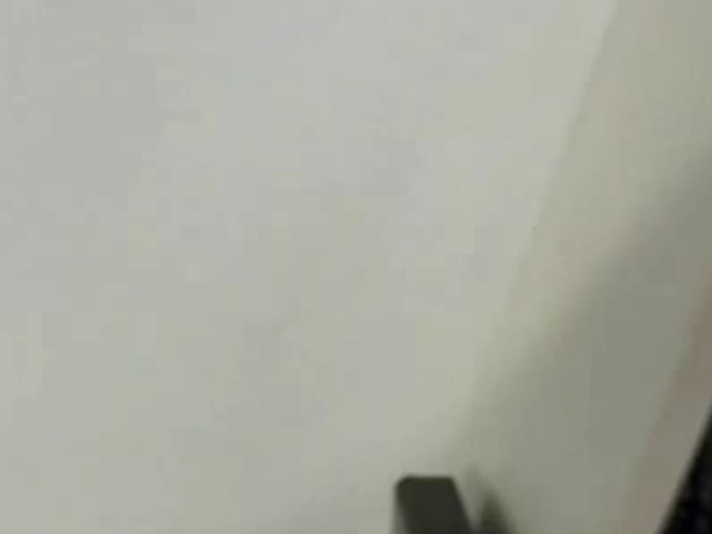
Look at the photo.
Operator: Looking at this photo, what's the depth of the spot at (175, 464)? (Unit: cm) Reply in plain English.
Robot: It's 20.4cm away.
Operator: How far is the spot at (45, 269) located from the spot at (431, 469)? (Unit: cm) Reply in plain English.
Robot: Best guess: 6.8cm.
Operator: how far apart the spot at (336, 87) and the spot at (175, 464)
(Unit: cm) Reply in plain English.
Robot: Approximately 6.2cm.
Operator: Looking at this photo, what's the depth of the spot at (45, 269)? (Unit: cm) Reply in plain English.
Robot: About 19.4cm from the camera.
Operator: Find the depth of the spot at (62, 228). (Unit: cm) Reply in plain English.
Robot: 19.3cm from the camera.
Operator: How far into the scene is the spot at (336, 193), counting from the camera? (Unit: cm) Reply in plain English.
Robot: 19.7cm from the camera.
